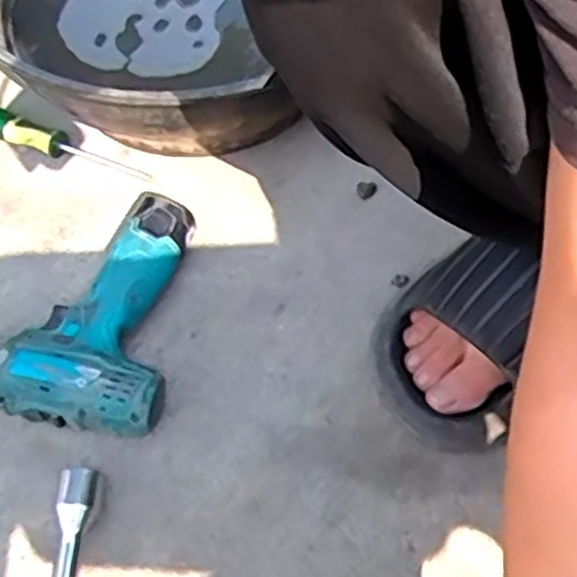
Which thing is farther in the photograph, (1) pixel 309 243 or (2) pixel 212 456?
(1) pixel 309 243

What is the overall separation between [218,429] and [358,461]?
100 millimetres

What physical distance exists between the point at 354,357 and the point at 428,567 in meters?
0.15

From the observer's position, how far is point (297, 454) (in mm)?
554

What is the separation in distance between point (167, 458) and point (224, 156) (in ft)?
0.87

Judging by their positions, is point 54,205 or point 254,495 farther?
point 54,205

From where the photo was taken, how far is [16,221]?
2.144 ft

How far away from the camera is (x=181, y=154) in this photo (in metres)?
0.68

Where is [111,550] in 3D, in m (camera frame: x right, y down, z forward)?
(-0.115, 0.170, 0.521)

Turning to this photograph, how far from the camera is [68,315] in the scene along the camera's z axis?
22.45 inches

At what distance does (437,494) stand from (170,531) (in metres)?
0.18

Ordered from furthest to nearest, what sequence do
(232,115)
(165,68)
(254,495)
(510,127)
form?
(165,68)
(232,115)
(254,495)
(510,127)

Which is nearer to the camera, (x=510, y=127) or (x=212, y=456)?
(x=510, y=127)

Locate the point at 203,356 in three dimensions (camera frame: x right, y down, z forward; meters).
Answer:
(-0.063, 0.051, 0.596)

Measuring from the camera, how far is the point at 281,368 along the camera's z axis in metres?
0.59

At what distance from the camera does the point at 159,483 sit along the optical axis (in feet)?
1.79

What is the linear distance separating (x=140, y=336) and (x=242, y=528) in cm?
15.9

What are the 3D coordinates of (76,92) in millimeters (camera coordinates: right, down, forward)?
(-149, -138, 560)

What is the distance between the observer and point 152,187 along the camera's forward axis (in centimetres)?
68.1

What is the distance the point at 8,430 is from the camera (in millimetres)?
563

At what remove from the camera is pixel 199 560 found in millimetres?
517

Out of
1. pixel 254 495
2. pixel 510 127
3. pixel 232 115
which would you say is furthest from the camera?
pixel 232 115

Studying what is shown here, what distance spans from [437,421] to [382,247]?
15.7 cm
